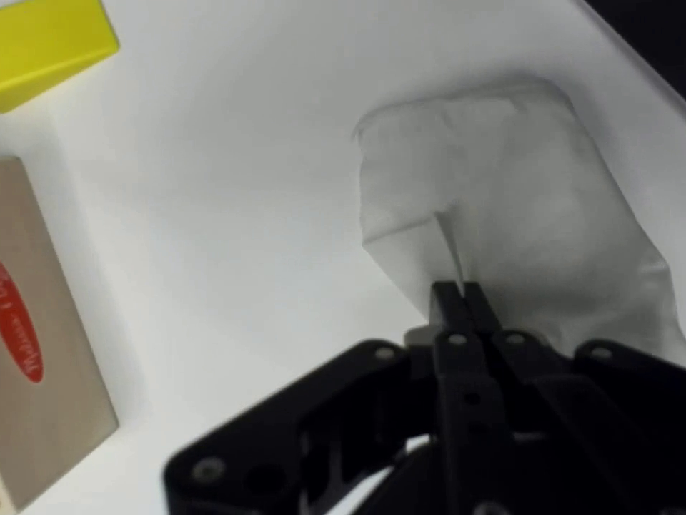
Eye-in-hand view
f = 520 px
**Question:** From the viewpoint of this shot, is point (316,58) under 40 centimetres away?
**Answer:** yes

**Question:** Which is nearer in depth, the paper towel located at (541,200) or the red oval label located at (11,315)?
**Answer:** the paper towel

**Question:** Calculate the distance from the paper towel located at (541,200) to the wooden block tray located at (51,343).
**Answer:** 20.4 centimetres

